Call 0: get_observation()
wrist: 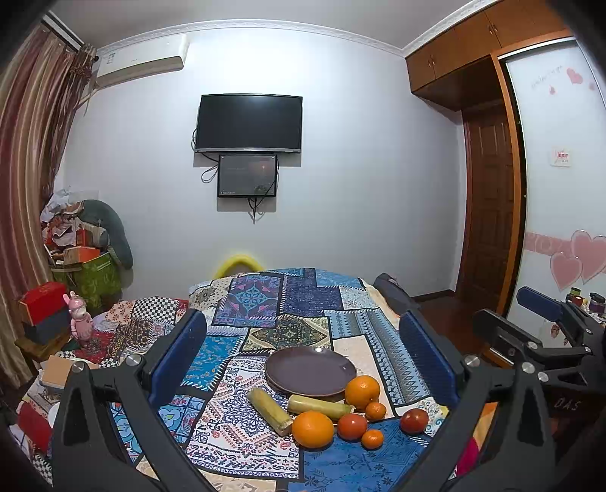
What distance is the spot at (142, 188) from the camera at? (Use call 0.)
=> around 1.34 m
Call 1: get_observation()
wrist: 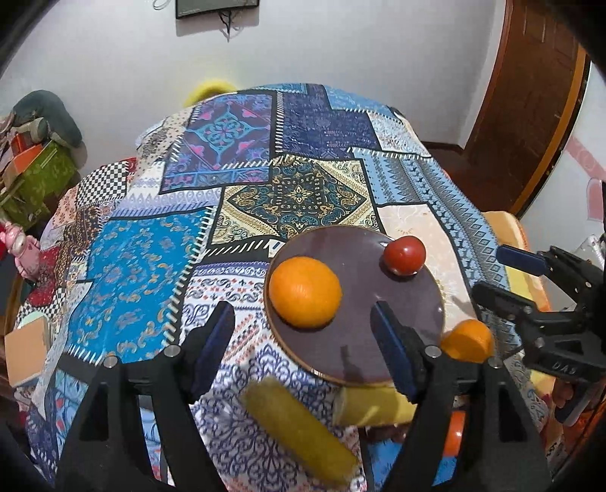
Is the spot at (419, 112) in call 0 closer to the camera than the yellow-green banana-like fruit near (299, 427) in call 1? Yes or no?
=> no
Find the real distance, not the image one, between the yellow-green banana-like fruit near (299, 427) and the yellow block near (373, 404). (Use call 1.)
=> around 0.06 m
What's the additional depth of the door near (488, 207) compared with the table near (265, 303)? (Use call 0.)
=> around 0.92 m
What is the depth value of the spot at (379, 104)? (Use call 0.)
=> around 1.62 m
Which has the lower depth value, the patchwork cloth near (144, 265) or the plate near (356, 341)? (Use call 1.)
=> the plate
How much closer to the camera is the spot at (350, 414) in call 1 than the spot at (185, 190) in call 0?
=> 1.28 m
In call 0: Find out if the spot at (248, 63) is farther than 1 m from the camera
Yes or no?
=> yes
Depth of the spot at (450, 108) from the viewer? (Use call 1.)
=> around 1.42 m
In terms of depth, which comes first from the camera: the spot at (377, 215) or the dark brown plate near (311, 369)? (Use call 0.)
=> the dark brown plate near (311, 369)
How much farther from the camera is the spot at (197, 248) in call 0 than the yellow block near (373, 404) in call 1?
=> 1.36 m
